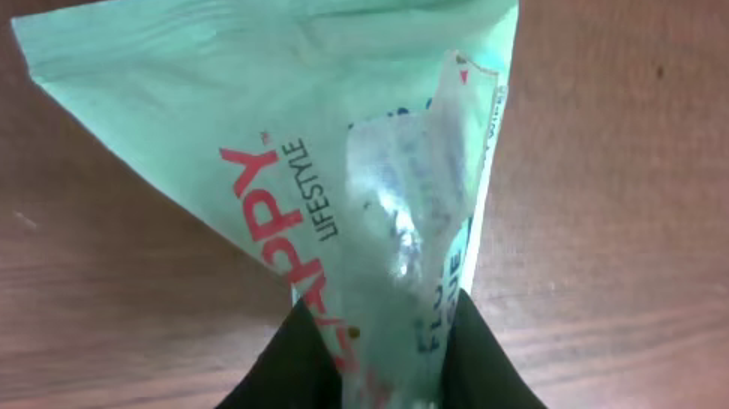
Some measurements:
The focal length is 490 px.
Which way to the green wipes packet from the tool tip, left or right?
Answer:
Left.
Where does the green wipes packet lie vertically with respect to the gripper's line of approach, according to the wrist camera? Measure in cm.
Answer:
Up: 4.2 cm.
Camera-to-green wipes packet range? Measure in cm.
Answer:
8.7 cm.
